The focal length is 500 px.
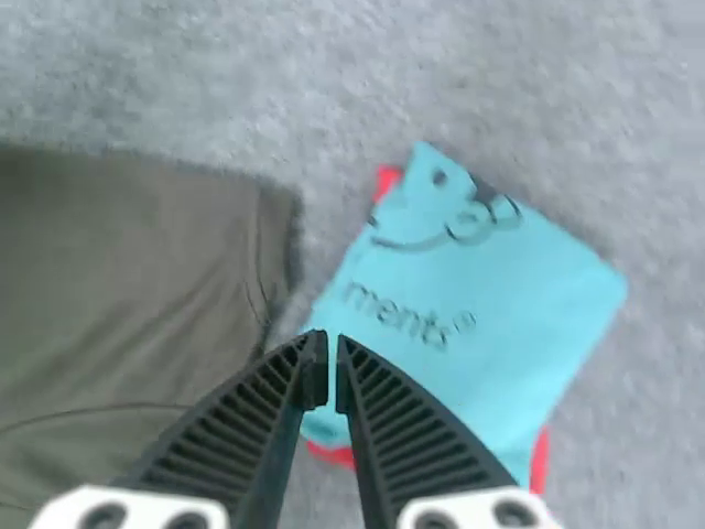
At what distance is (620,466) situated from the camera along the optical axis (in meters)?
0.34

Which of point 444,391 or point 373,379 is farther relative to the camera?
point 444,391

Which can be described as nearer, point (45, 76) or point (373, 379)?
point (373, 379)

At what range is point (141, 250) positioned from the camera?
0.918 ft

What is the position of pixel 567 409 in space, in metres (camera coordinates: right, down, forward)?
(0.145, 0.099, 0.333)

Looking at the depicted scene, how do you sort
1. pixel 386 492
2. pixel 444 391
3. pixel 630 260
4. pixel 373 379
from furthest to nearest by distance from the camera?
pixel 630 260, pixel 444 391, pixel 373 379, pixel 386 492

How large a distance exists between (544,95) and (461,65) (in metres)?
0.06

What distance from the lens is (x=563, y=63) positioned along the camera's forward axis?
33.0 cm

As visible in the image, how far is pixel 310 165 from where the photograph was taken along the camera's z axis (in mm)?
299

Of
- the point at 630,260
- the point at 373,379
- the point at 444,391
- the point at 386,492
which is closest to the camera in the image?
the point at 386,492

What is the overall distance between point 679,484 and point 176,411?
0.34 meters

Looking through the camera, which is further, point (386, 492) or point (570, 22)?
point (570, 22)

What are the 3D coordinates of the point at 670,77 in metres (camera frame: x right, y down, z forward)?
(0.224, -0.128, 0.348)

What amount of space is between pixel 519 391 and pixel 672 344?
153 millimetres

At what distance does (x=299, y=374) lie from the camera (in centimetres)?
11.8

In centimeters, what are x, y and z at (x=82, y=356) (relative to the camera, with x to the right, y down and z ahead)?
(-14.6, 5.2, 27.5)

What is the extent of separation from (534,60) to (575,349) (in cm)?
18.6

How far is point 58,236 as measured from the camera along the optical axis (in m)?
0.27

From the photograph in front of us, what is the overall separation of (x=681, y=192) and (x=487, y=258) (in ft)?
0.58

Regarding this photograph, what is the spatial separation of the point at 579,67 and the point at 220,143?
23.9 cm

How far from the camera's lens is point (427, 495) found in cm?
8.0

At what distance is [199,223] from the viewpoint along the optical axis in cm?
28.6

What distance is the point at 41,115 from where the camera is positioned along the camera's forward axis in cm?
27.4
